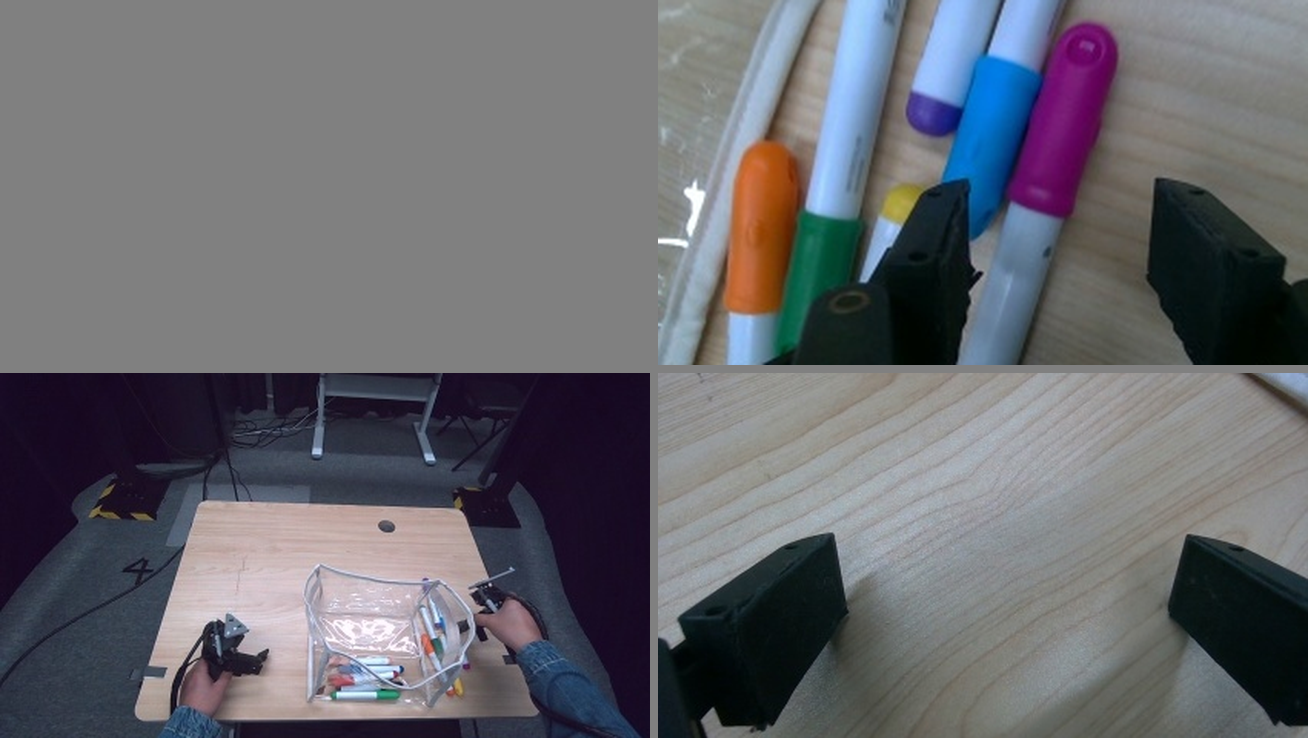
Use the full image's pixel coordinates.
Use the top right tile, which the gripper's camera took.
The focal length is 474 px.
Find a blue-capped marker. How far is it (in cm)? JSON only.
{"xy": [995, 126], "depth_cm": 11.6}
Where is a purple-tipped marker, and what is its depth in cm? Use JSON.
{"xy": [957, 29], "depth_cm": 11.9}
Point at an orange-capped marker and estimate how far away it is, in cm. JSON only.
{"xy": [761, 224], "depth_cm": 12.9}
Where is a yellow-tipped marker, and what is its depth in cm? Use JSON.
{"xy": [896, 209], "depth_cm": 12.3}
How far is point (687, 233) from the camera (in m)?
0.15
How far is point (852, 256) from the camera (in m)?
0.13
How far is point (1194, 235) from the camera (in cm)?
7.8
